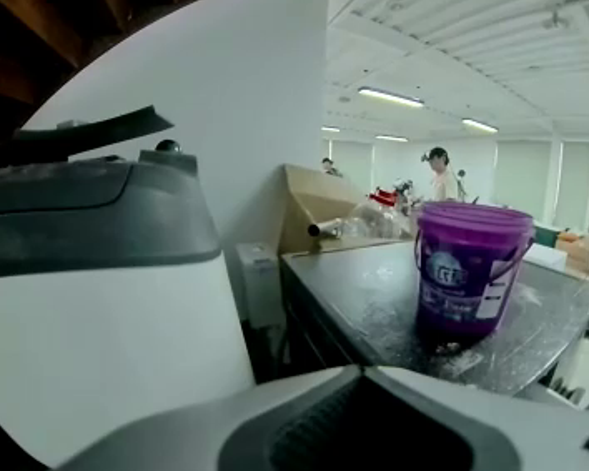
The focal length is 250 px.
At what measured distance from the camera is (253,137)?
139.6 cm

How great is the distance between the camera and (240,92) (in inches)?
51.15

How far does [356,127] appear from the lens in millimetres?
4930

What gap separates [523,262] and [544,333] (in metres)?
0.365

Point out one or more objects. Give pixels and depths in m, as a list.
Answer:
- tub (470, 270): 0.244 m

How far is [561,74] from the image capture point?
5.231 ft

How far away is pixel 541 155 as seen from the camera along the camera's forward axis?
11.141 feet

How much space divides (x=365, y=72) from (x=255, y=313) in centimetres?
345.6

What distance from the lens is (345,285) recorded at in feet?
1.457

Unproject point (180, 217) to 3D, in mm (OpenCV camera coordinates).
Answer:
(-110, -18, 244)

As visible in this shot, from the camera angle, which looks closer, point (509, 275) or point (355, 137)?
point (509, 275)

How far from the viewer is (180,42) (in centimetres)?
110.9

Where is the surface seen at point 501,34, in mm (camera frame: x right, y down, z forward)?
(1805, -1988, 1475)

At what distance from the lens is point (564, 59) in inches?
52.30

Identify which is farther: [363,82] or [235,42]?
[363,82]

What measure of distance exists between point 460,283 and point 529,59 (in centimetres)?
335.4

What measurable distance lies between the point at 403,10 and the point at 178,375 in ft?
8.906
